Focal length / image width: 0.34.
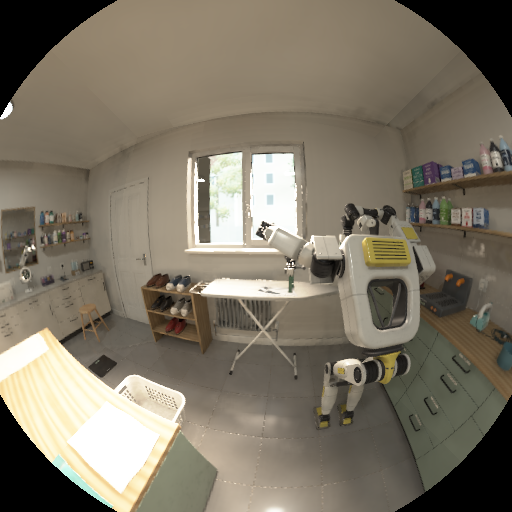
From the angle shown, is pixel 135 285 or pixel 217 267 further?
pixel 135 285

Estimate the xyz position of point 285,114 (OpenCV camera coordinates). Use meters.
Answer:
(0.310, -1.488, 1.406)

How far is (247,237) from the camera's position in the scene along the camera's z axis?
1.771 m

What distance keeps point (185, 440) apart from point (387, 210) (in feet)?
4.910

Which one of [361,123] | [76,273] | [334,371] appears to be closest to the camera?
[334,371]

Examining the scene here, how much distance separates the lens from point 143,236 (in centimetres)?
188.9

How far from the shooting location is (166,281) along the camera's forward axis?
5.825 ft

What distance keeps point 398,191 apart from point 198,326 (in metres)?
2.583

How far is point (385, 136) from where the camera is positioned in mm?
1266

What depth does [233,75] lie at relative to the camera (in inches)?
33.27

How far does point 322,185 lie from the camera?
59.47 inches

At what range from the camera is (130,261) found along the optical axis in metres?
1.995

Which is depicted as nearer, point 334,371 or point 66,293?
point 334,371

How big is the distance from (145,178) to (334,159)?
217.3 centimetres

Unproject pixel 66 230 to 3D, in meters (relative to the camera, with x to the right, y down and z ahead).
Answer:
(-3.065, -0.412, 1.612)

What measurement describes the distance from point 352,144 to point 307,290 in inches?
60.94

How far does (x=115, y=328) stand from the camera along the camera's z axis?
1880 mm

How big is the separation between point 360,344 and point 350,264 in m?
0.336

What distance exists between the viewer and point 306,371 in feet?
4.661

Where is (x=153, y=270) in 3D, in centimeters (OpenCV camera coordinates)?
(-129.3, 18.3, 194.9)

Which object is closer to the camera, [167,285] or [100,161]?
[167,285]

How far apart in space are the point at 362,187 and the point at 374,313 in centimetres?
126.2

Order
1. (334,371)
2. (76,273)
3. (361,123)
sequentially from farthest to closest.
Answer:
1. (76,273)
2. (361,123)
3. (334,371)
